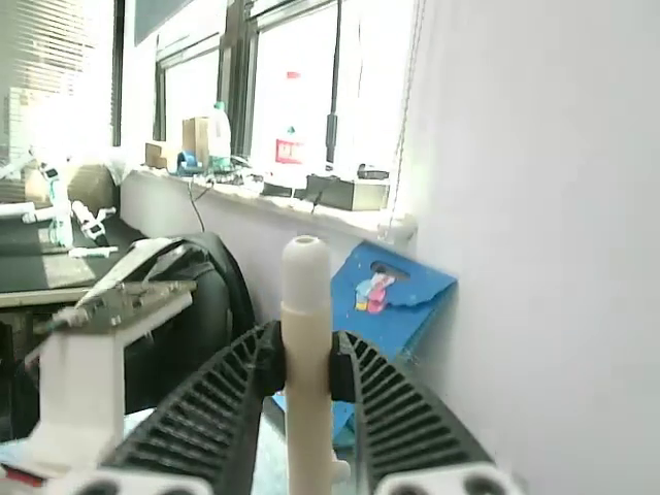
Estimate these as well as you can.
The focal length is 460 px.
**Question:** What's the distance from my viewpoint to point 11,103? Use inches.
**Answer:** The camera is 73.9 in from point 11,103.

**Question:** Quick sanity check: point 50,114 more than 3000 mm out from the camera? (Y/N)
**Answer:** N.

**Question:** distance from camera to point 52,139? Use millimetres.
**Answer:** Around 1964 mm.

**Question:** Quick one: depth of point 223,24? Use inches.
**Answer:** Around 56.8 in.

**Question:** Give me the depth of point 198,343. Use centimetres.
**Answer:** The camera is 82.1 cm from point 198,343.

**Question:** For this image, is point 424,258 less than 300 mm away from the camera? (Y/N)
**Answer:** N.

